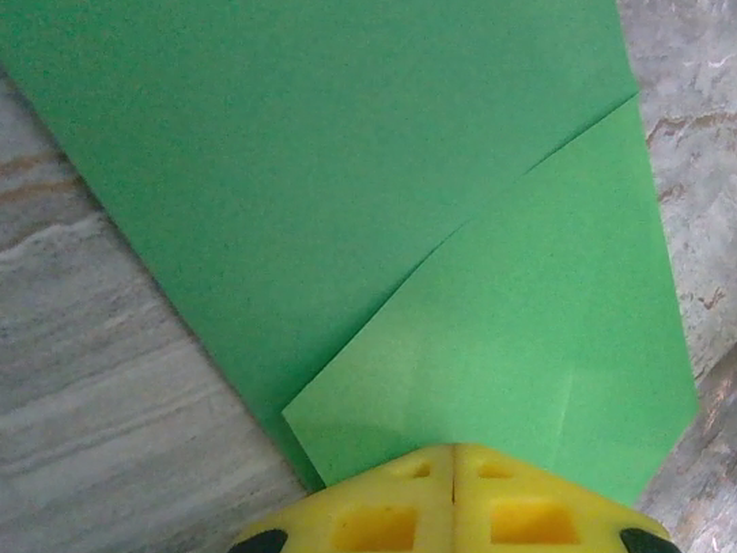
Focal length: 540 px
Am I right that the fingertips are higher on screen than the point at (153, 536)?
Yes
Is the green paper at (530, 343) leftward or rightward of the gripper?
Right
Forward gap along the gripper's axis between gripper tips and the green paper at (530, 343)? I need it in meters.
0.019 metres
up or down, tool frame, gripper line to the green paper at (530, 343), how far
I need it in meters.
0.015 metres up
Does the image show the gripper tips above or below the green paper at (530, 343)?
Below
